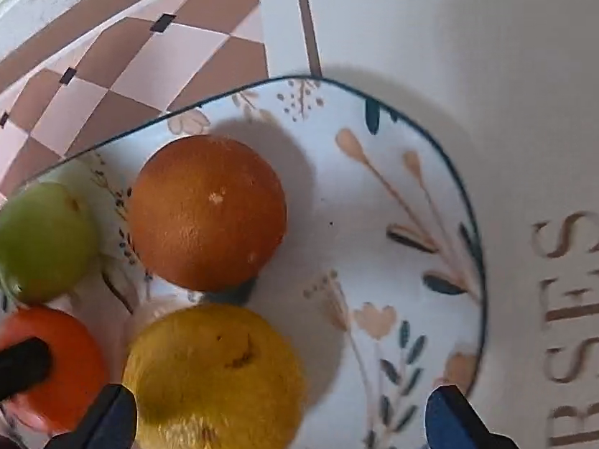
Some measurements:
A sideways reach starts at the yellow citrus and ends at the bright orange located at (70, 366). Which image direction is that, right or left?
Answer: left
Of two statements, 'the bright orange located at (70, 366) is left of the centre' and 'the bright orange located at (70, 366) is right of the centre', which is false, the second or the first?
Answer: the second
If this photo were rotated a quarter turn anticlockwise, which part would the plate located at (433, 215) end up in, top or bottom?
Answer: top
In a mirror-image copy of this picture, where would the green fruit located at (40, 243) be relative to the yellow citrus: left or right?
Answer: right
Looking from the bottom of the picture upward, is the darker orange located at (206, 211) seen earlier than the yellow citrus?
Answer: no
